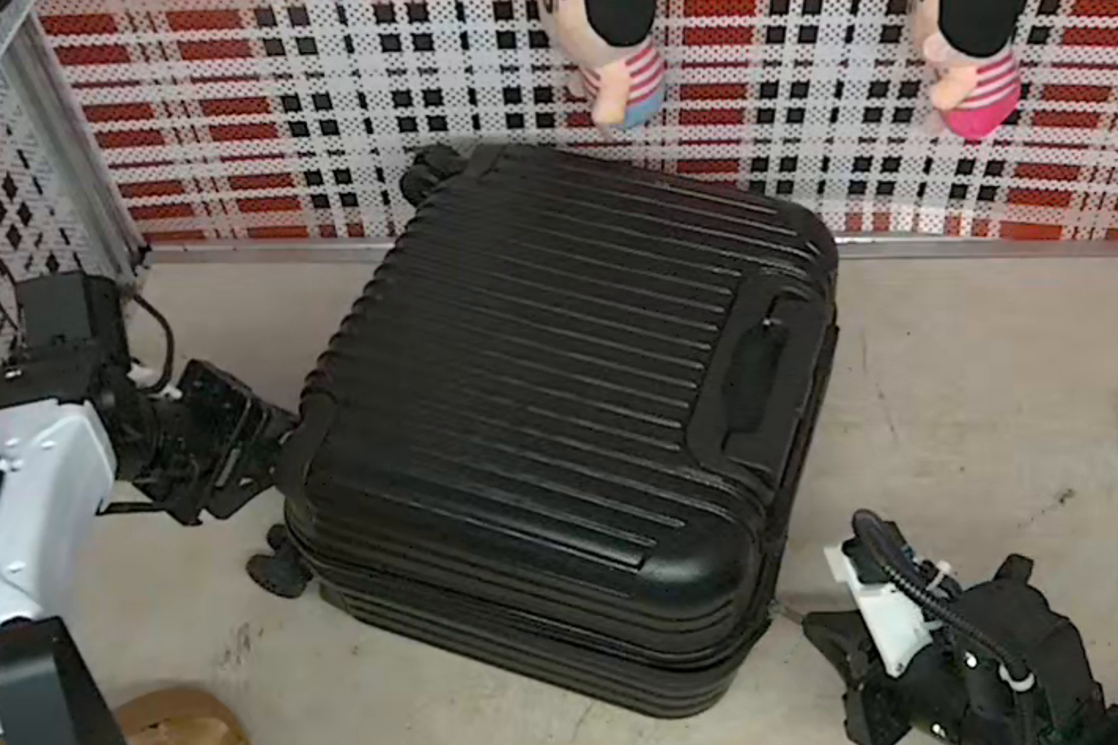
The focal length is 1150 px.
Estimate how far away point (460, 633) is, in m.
0.88
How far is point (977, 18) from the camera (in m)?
0.97
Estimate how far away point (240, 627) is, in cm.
96.2
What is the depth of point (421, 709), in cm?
91.4
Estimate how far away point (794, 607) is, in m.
0.84
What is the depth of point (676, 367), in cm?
86.9
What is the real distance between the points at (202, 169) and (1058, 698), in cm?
97.3
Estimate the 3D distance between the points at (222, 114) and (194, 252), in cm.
19.4
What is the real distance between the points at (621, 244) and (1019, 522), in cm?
43.1
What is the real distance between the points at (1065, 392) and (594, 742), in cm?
56.6
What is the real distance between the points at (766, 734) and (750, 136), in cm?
60.7
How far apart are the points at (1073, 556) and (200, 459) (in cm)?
72.0
